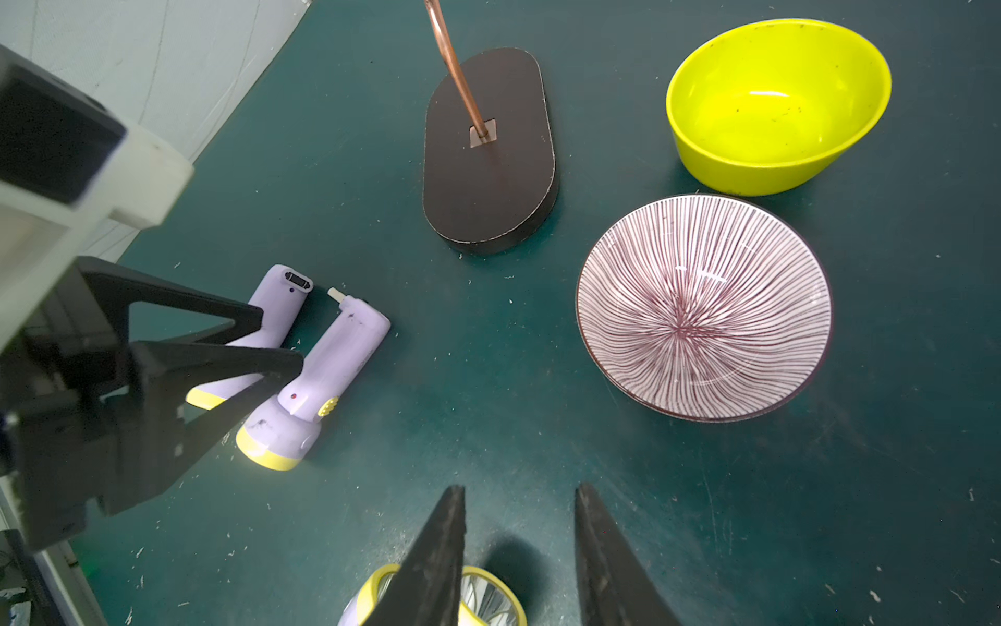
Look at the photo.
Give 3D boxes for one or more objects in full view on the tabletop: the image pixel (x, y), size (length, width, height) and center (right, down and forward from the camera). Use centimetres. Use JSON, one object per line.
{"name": "striped bowl", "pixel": [700, 308], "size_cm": [12.1, 11.2, 5.4], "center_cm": [11.0, -0.3, 20.2]}

